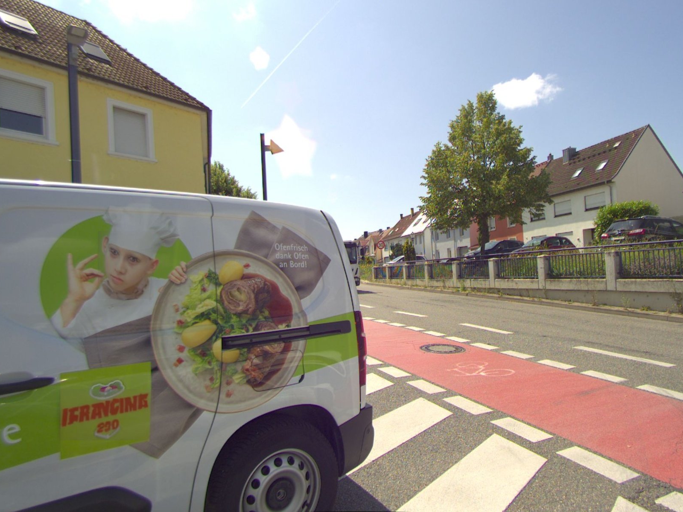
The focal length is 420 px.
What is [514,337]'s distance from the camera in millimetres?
7730

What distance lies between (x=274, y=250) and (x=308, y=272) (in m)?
0.21

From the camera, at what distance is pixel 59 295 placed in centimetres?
168

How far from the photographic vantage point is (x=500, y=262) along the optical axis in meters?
18.2

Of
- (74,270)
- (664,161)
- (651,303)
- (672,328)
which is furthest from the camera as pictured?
(664,161)

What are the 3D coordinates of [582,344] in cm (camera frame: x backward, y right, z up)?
(-700, 412, -147)

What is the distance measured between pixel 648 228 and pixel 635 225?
1.72 meters

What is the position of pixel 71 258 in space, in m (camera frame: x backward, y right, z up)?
(-1.73, -1.08, -0.01)

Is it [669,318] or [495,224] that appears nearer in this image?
[669,318]

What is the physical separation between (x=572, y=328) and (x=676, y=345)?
76.2 inches

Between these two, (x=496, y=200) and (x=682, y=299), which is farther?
(x=496, y=200)

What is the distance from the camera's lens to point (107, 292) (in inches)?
70.1

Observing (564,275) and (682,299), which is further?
(564,275)

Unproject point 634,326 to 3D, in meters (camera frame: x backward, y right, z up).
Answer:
(-9.01, 6.49, -1.50)

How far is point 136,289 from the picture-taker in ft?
6.04

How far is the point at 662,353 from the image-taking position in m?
6.43

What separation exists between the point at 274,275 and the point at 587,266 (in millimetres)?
13754

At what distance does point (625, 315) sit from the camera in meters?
10.8

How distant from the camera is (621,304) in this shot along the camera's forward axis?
38.4ft

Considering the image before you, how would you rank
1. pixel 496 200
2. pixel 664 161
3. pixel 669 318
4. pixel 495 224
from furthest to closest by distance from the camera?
pixel 495 224 → pixel 664 161 → pixel 496 200 → pixel 669 318

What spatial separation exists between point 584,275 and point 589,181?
28.1 metres

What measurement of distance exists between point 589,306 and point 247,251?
517 inches

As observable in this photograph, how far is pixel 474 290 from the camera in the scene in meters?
17.4
